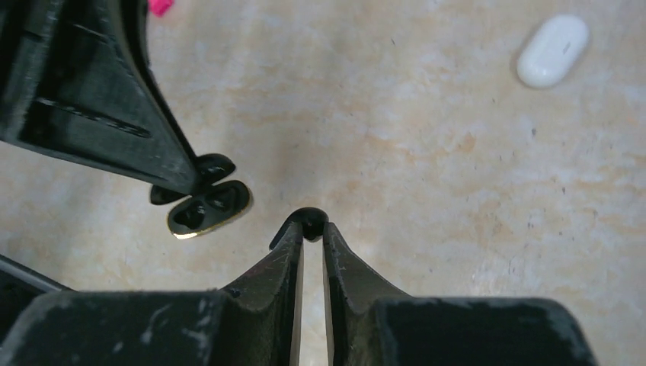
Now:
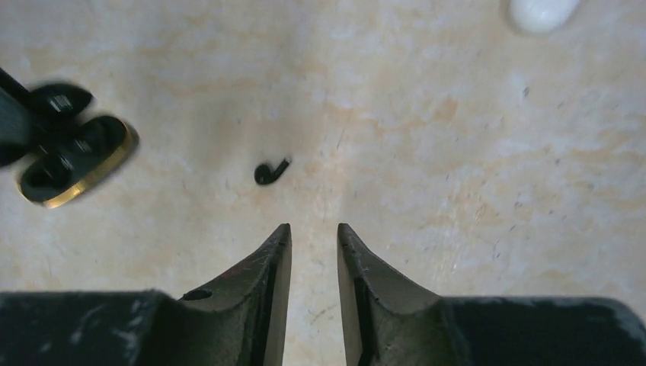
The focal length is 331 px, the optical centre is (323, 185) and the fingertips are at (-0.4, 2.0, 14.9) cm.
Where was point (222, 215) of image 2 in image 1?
[275, 221]
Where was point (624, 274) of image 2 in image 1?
[633, 295]
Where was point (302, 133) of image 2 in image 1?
[347, 157]
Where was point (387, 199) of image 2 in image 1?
[415, 214]
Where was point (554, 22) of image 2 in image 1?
[553, 79]
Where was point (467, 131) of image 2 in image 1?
[484, 161]
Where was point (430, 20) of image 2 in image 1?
[454, 75]
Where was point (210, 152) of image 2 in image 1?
[270, 169]
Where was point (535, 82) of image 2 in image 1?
[541, 125]
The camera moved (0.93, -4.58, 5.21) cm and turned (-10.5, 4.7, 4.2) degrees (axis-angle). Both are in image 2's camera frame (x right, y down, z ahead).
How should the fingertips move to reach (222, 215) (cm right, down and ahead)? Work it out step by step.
Same point in image 1: (275, 221)
Lens distortion: small
With the camera's turn undone = (275, 221) rotated by (10.5, -4.7, -4.2) degrees = (248, 165)
Disparity in y = 165 - 215 = -50 px
Pixels from centre = 165 - 185 = -20 px
Depth = (focal length * move down - pixels from centre * move ahead) / disparity = (331 * (-4.58) - (-20) * 5.21) / (-50) = (-1515.98 - (-104.2)) / (-50) = -1411.78 / (-50) = 28.2 cm
Right of the camera = (x - centre x) * depth / focal length = (222 - 323) * 28.2 / 331 = -8.6 cm
Down from the camera = (y - centre y) * depth / focal length = (215 - 185) * 28.2 / 331 = 2.6 cm
Offset = (right, down, depth) - fingertips = (-8.6, 2.6, 28.2) - (-0.4, 2.0, 14.9) = (-8.2, 0.6, 13.3) cm
Between the fingers? no
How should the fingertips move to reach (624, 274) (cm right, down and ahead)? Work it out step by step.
Same point in image 1: (633, 295)
Lens distortion: small
With the camera's turn undone = (633, 295) rotated by (10.5, -4.7, -4.2) degrees = (580, 206)
Disparity in y = 206 - 274 = -68 px
Pixels from centre = 206 - 185 = 21 px
Depth = (focal length * move down - pixels from centre * move ahead) / disparity = (331 * (-4.58) - 21 * 5.21) / (-68) = (-1515.98 - 109.41) / (-68) = -1625.39 / (-68) = 23.9 cm
Right of the camera ~ 22.1 cm
Down from the camera ~ 6.6 cm
Offset = (right, down, depth) - fingertips = (22.1, 6.6, 23.9) - (-0.4, 2.0, 14.9) = (22.5, 4.6, 9.0) cm
Between the fingers? no
